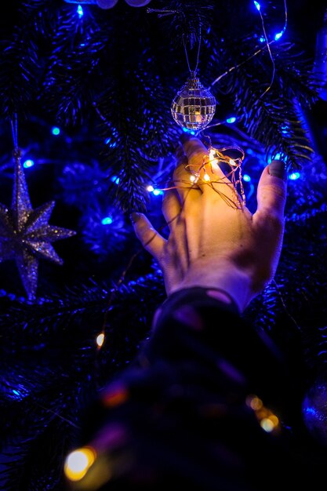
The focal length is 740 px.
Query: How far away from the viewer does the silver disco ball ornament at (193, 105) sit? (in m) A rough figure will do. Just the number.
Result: 0.54
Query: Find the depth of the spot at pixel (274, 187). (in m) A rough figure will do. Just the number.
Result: 0.54
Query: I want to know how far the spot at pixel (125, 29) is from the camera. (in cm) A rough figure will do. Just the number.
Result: 60
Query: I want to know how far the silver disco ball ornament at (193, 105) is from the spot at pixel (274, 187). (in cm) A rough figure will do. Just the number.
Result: 8
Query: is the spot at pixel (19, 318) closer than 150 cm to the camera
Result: yes
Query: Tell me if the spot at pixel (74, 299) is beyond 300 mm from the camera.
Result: yes
